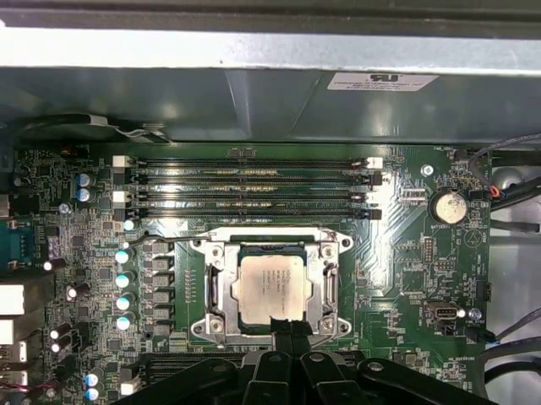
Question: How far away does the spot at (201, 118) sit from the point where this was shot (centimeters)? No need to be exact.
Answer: 16 cm or so.

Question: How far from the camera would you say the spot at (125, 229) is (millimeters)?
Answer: Roughly 204 mm from the viewpoint.

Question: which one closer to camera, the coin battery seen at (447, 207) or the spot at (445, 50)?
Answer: The closer one is the spot at (445, 50).

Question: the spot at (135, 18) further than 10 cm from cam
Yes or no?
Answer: no

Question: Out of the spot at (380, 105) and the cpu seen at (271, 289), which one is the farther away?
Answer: That's the cpu seen at (271, 289).

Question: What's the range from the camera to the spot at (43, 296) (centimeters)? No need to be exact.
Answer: Its depth is about 20 cm.

